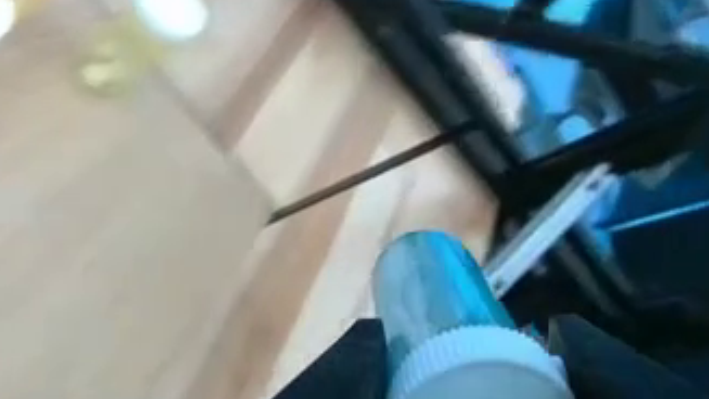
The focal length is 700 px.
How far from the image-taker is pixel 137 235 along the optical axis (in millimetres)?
312

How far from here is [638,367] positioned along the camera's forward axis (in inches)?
3.28

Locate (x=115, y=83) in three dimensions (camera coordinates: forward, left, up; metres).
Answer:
(0.328, 0.107, 0.052)

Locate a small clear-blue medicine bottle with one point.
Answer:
(447,300)

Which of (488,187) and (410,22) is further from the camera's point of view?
(488,187)

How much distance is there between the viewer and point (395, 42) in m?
0.583

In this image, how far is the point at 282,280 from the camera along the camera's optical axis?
0.425 meters

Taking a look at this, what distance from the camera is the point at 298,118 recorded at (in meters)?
0.487

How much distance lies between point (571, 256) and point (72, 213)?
521mm

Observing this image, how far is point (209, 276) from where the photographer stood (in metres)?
0.333

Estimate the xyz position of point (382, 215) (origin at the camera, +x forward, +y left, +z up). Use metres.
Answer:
(0.520, -0.022, -0.012)

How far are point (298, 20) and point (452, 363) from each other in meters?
0.470

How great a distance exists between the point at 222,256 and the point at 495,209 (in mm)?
364

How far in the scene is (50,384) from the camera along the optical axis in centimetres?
26.3

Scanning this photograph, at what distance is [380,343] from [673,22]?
8.759 feet

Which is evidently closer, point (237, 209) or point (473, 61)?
point (237, 209)

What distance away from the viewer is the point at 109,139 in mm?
319
